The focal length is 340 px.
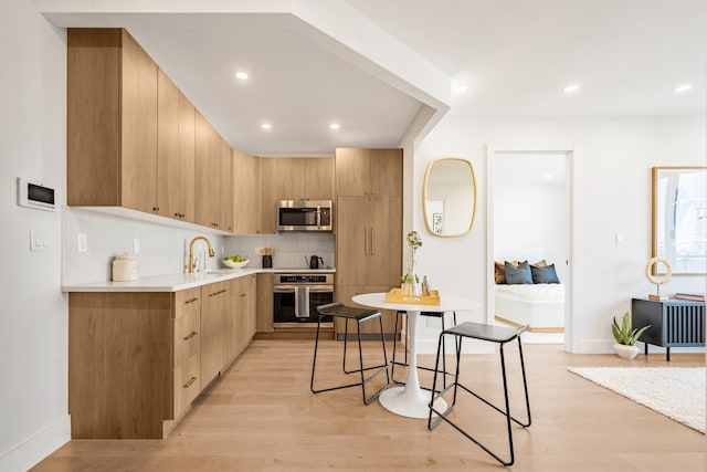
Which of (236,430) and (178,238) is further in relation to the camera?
(178,238)

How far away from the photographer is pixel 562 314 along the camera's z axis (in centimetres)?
466

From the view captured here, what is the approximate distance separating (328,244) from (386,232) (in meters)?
1.03

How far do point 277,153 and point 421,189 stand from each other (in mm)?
2173

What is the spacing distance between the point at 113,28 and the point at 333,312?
2.25 meters

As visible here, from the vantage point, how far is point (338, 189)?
13.7 ft

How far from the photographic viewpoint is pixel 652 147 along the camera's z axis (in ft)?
12.4

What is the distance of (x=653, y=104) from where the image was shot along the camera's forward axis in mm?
3422

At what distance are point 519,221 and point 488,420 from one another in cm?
565

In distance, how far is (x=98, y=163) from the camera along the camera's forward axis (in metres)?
1.95

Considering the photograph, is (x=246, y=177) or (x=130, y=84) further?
(x=246, y=177)

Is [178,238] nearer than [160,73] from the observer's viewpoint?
No

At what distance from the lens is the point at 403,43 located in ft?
7.77

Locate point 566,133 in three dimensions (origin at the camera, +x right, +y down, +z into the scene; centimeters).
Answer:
(236, -114, 378)

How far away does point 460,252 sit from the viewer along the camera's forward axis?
373 centimetres

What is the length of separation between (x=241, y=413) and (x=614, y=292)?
3.97 metres

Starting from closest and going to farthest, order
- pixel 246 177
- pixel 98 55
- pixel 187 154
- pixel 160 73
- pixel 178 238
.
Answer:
pixel 98 55, pixel 160 73, pixel 187 154, pixel 178 238, pixel 246 177

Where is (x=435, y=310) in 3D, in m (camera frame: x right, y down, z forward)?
(0.52, 0.46, 2.13)

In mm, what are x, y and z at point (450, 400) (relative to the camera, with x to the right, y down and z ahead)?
(711, 1211, 2500)

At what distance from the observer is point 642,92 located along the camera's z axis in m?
3.16

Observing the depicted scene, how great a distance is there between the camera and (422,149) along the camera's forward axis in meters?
3.79

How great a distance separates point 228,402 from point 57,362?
1065 millimetres

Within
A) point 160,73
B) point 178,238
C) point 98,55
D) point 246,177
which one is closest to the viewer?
point 98,55
